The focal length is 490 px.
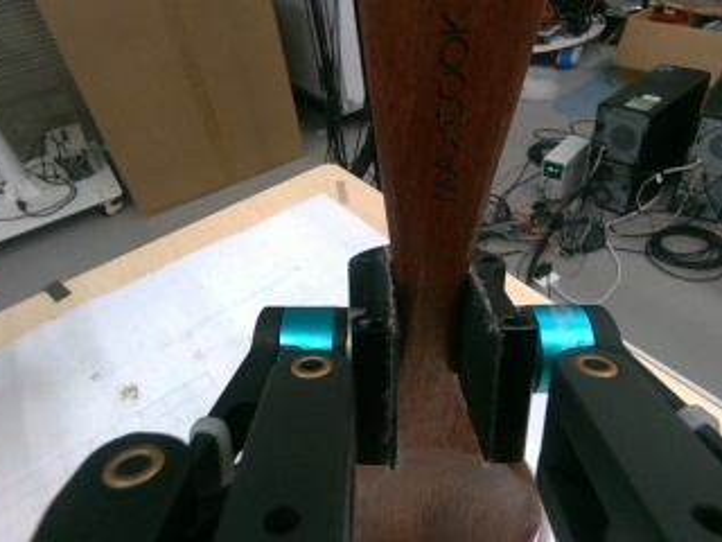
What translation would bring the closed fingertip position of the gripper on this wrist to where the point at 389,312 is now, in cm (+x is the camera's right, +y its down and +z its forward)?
(-0.7, 0.1, -3.0)

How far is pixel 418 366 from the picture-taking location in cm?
9.9

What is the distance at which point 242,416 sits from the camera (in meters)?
0.073

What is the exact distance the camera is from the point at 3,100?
82.66 inches

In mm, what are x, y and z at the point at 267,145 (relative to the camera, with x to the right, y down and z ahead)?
(-397, -532, 2094)

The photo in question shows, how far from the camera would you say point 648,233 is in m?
1.521

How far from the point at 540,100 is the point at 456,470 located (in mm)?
2582

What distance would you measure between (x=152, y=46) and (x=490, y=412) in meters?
1.938

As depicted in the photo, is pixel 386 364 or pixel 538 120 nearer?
pixel 386 364

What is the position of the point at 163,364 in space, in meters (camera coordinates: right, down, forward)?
(-0.205, 0.098, 0.514)

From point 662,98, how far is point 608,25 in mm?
1671

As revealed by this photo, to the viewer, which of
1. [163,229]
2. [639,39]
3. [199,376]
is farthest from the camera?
[639,39]

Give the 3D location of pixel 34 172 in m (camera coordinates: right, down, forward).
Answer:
(-1.426, -0.429, 2.164)

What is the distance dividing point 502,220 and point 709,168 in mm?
618

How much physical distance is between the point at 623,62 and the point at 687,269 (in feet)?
4.601

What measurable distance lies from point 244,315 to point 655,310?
3.908 ft

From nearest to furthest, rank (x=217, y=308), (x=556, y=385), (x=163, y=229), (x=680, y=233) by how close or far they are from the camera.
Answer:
(x=556, y=385)
(x=217, y=308)
(x=680, y=233)
(x=163, y=229)

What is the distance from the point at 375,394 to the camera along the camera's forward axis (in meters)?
0.079

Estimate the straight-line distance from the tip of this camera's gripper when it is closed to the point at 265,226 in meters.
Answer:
0.594

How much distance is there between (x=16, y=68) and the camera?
2066 millimetres

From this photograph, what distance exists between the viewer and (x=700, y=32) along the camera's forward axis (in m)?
1.988

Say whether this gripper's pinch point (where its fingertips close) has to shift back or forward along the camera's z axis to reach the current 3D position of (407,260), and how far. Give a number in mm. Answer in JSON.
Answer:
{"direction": "back", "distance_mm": 25}

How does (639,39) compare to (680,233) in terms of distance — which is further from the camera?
(639,39)

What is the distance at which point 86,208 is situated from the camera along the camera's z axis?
6.820ft

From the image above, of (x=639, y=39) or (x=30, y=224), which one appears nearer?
(x=30, y=224)

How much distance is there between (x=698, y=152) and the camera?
142.0 cm

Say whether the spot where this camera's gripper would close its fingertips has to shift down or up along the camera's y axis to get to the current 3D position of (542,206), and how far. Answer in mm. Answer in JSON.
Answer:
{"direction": "up", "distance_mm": 227}
